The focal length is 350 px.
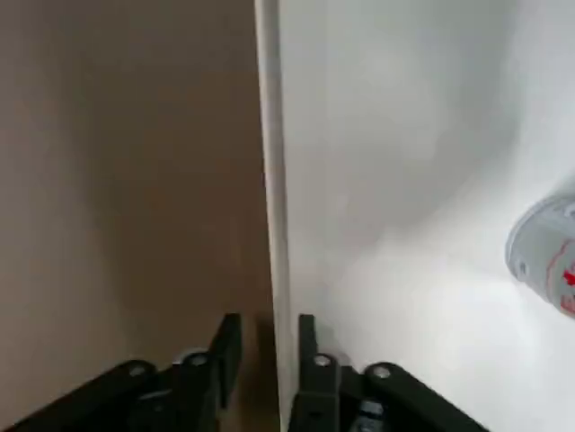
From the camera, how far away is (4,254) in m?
0.164

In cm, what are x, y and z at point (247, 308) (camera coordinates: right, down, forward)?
(-2.1, 4.5, 17.8)

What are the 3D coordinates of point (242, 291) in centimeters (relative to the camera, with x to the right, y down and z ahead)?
(-2.4, 3.5, 17.5)

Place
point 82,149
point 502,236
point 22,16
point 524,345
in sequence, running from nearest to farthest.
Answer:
1. point 22,16
2. point 82,149
3. point 502,236
4. point 524,345

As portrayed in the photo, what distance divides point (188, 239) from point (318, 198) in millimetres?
65

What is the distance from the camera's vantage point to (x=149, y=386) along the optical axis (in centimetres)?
10.2

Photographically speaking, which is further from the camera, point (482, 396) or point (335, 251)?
point (482, 396)

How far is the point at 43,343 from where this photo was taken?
181mm

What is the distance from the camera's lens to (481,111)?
14.9 cm

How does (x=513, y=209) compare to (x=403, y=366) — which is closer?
(x=513, y=209)

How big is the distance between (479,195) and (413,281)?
0.172 ft

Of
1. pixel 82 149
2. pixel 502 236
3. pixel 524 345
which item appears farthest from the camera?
pixel 524 345

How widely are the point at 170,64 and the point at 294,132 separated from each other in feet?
0.186

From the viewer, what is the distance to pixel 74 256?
0.545 ft

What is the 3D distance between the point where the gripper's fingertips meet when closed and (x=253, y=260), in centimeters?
3.5

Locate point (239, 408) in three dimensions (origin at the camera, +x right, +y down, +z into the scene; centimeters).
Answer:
(-2.8, 10.5, 19.4)

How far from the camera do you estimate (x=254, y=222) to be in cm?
16.3

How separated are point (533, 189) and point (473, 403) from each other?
0.139 meters

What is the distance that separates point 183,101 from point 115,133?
33 millimetres

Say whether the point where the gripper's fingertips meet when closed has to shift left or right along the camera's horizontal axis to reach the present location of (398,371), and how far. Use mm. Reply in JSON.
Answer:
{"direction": "right", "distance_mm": 40}

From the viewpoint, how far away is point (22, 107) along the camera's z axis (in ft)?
0.464

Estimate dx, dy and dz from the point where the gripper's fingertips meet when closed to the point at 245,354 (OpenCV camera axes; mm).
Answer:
(-15, 21, 31)

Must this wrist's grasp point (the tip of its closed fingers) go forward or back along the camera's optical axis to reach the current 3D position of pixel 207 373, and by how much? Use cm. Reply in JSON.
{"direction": "back", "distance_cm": 5.3}

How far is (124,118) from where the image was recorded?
0.145 meters

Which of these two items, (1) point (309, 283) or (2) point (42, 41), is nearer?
(2) point (42, 41)

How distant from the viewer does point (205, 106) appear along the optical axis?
5.69 inches

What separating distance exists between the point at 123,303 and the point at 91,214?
4.8 centimetres
